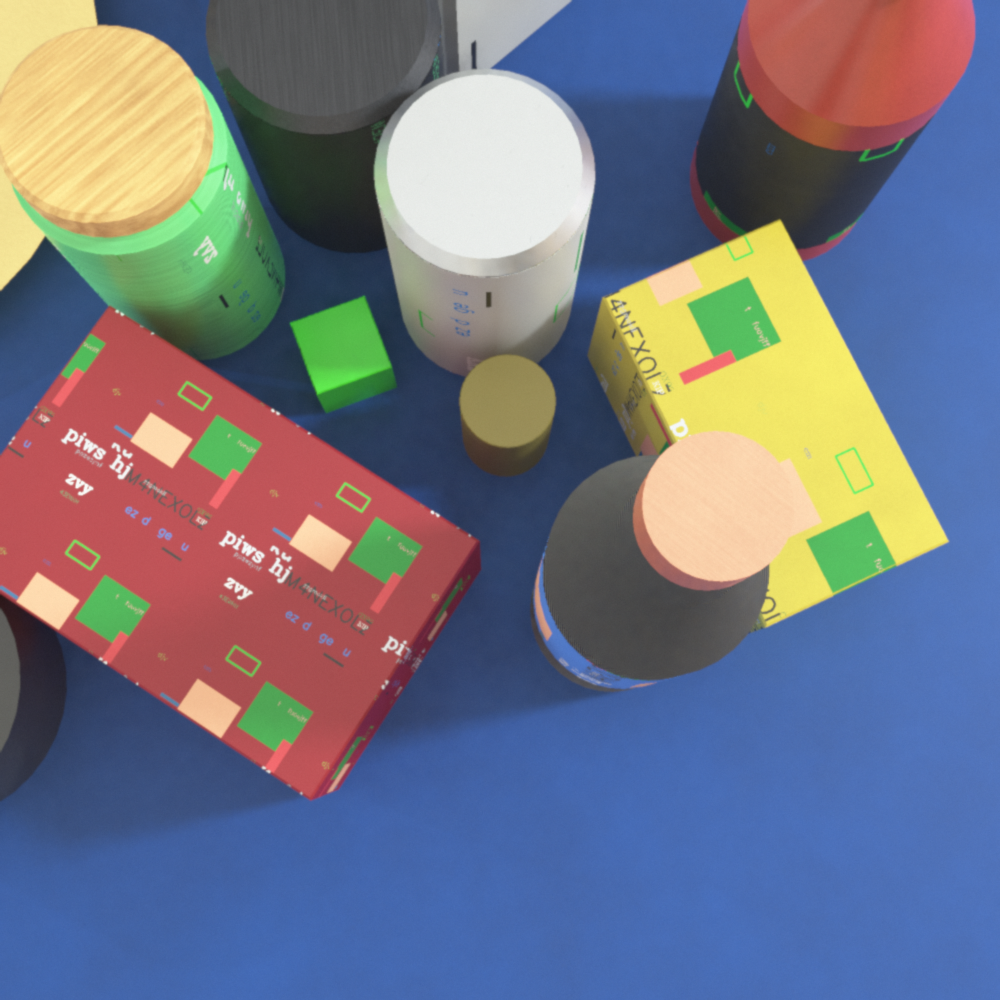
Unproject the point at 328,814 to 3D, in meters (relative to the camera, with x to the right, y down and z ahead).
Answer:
(-0.062, 0.114, 0.468)

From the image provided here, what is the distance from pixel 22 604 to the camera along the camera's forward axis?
0.40m

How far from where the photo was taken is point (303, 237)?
19.66 inches

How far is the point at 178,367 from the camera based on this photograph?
0.42m

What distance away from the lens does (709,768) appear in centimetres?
47.2

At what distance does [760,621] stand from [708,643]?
93 mm

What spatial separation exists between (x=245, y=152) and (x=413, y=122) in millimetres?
151

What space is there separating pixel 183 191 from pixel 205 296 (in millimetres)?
65

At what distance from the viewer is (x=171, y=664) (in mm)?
401

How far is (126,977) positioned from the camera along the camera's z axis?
457 millimetres

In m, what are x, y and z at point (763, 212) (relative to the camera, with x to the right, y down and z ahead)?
(0.095, -0.103, 0.464)

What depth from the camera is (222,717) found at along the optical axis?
1.308 ft

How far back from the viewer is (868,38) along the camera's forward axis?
1.215 ft

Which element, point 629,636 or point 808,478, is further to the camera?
point 808,478

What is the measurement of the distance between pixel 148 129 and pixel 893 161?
9.40 inches
